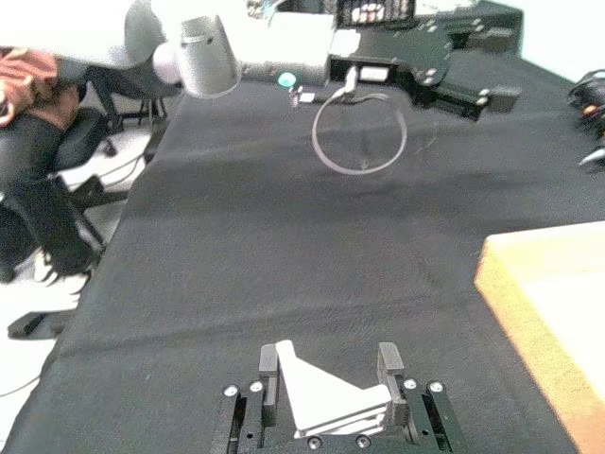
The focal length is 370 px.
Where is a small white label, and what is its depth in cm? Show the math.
Location: (371, 73)
Edge pixels: (360, 73), (388, 75)
Span in pixels = sqrt((388 - 360)^2 + (75 - 73)^2) = 28 px
Actual span: about 2.2 cm
Depth = focal length * actual span / span in pixels = 370 * 2.2 / 28 = 29.1 cm
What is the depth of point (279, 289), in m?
0.266
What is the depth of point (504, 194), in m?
0.337
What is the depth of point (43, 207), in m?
1.107
